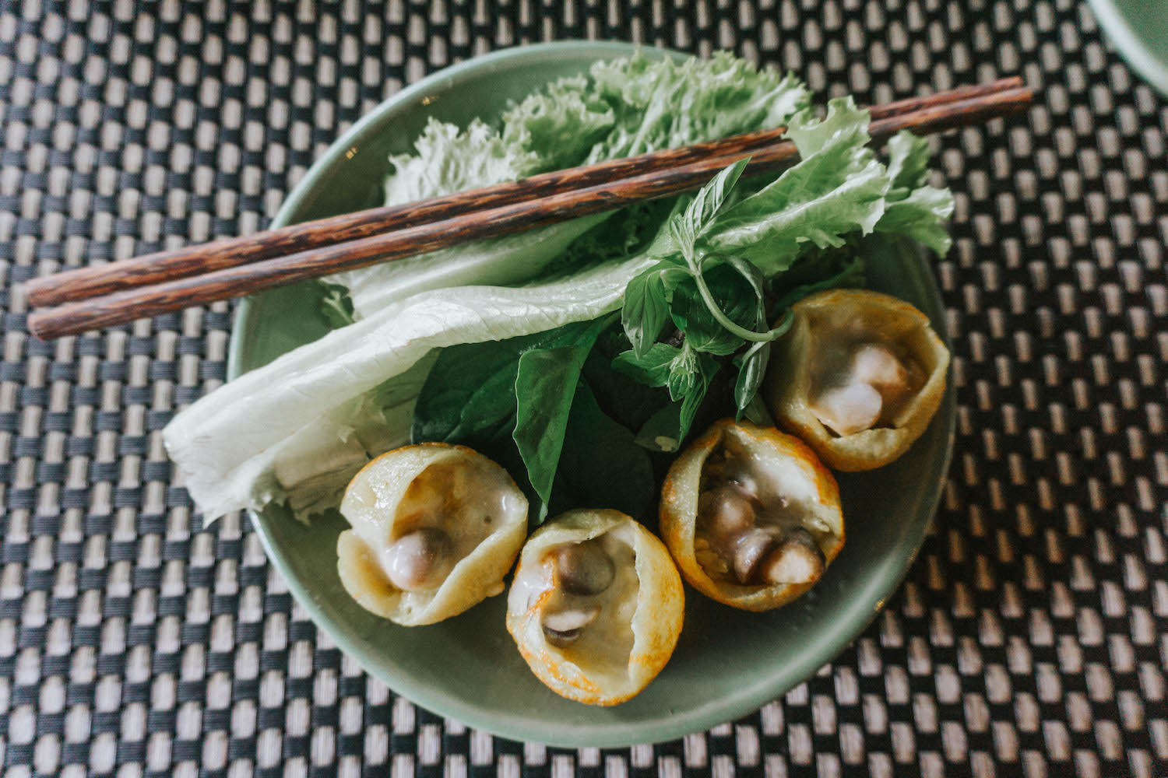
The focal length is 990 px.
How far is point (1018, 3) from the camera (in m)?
0.281
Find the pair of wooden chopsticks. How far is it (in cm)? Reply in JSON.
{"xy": [452, 219], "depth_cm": 23.0}
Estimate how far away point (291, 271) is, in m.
0.228
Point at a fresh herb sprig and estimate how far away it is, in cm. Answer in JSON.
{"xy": [700, 310], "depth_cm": 21.2}
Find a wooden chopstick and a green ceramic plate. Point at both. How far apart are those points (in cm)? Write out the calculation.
Wooden chopstick: pixel (483, 219), depth: about 22.7 cm
Green ceramic plate: pixel (479, 638), depth: about 23.7 cm
Gap across the image: about 9.9 cm
Depth gap = 23.7 - 22.7 = 1.0 cm
Straight-line distance = sqrt(gap across the image^2 + depth gap^2) = sqrt(9.9^2 + 1.0^2) = 10.0 cm
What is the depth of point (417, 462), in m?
0.217
